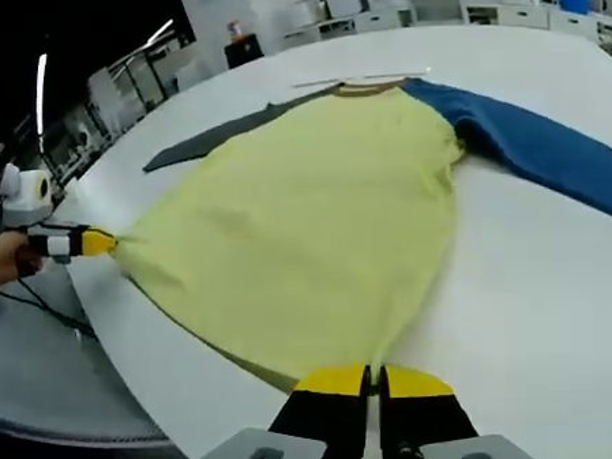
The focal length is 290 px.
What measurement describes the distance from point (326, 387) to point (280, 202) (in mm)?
193

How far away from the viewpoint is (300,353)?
0.521 ft

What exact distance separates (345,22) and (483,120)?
9.127ft

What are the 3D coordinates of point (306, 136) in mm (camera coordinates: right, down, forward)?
(-3, -110, 333)

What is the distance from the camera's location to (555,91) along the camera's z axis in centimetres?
24.9

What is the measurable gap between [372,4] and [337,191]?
8.053 feet

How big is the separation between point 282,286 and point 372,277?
0.206 ft

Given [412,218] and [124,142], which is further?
[124,142]

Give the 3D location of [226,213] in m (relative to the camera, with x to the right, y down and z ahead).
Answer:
(-0.079, -0.016, 0.281)

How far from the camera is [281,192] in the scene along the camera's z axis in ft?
0.895

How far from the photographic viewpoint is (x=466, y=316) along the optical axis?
0.452 feet

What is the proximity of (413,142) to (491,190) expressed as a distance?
0.092 meters

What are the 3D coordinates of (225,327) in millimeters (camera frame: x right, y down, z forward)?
(-60, 70, 196)

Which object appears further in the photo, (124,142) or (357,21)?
(357,21)

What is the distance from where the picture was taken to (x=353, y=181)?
24.2cm

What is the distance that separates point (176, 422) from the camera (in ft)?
0.546

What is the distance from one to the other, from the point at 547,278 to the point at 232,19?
3.445 metres

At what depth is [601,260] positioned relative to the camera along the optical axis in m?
0.108

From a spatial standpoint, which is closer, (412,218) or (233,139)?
(412,218)

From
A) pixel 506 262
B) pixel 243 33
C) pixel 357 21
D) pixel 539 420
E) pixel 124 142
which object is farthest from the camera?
pixel 243 33

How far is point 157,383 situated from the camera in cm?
19.7

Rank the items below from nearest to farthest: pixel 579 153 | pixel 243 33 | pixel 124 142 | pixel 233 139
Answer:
pixel 579 153, pixel 233 139, pixel 124 142, pixel 243 33

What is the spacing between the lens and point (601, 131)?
17.6 cm
